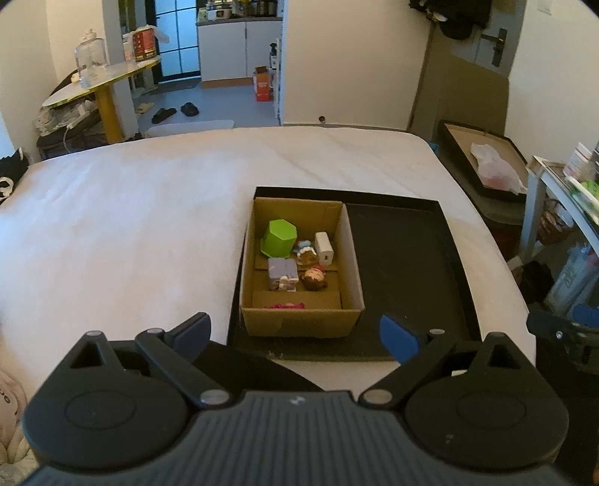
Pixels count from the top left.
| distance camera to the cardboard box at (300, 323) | 34.0 centimetres |
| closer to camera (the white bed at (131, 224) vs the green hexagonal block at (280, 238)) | the green hexagonal block |
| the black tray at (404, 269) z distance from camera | 48.6 centimetres |
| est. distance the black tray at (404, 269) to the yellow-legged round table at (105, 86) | 101.9 centimetres |
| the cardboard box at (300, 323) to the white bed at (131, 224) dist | 43.2 centimetres |
